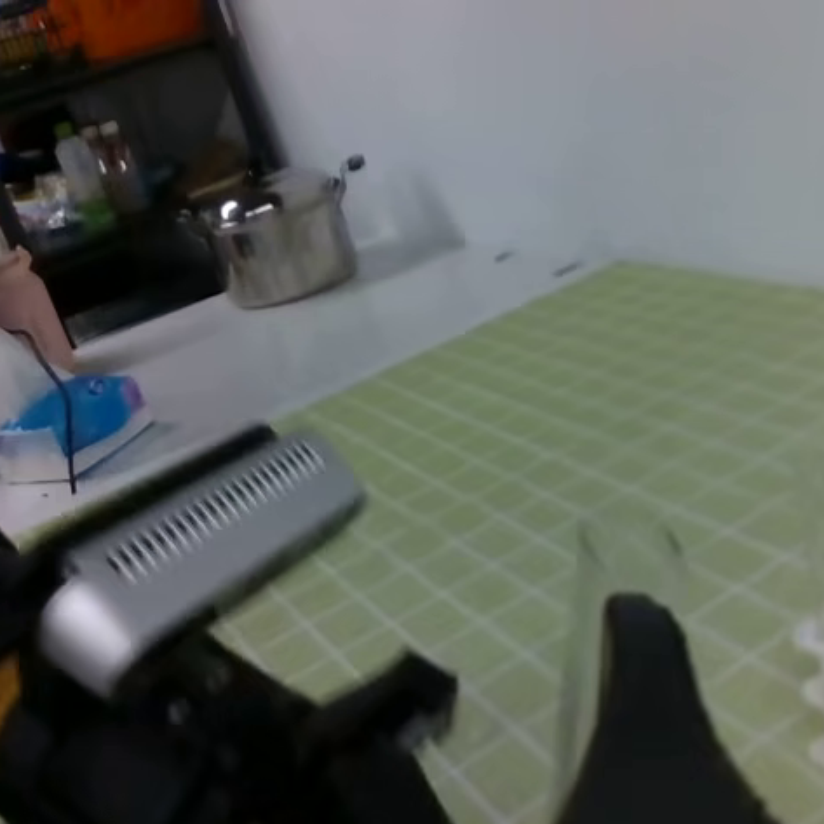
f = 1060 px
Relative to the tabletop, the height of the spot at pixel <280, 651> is 0.0 centimetres.
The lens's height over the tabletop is 35.3 centimetres.
